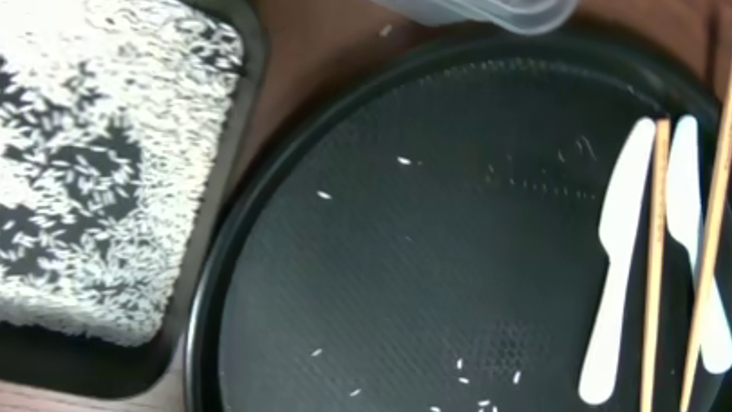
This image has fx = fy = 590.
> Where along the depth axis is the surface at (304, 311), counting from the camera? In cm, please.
approximately 31 centimetres
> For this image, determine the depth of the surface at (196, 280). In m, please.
approximately 0.28 metres
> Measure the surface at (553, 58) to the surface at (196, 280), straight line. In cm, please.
approximately 21 centimetres
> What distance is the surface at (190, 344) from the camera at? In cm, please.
approximately 28 centimetres
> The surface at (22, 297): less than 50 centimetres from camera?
yes
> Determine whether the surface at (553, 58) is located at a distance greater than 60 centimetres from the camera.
no
